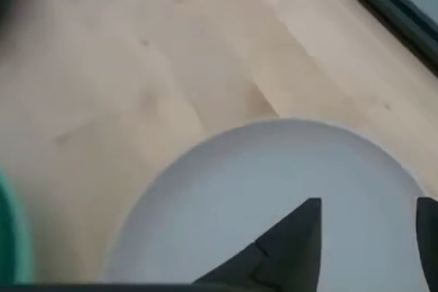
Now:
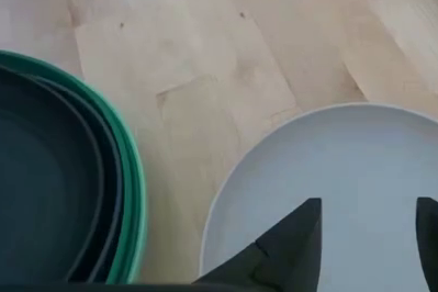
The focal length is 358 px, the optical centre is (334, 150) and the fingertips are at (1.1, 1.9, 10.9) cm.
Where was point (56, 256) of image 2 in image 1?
out of view
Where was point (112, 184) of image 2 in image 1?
out of view
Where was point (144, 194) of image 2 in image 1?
[26, 245]
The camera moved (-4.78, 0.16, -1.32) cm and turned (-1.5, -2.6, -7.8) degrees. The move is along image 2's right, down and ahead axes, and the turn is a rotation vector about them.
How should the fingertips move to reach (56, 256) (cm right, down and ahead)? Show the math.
Match in image 1: out of view, so can't triangulate
Depth by eye ≈ 17.3 cm
Right of the camera ≈ -13.6 cm
Down from the camera ≈ 5.2 cm
From the fingertips = (right, down, depth) − fingertips = (-13.6, 5.2, 17.3) − (1.1, 1.9, 10.9) = (-14.7, 3.3, 6.4) cm
Would the fingertips close on that exact spot? no
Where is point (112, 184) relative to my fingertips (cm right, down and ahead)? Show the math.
Match in image 1: out of view, so can't triangulate
Depth by eye ≈ 17.7 cm
Right of the camera = (x − centre x) × depth / focal length = (112 − 334) × 17.7 / 358 = -11.0 cm
Down from the camera = (y − centre y) × depth / focal length = (184 − 150) × 17.7 / 358 = 1.7 cm
From the fingertips = (right, down, depth) − fingertips = (-11.0, 1.7, 17.7) − (1.1, 1.9, 10.9) = (-12.1, -0.2, 6.8) cm
Would the fingertips close on that exact spot? no
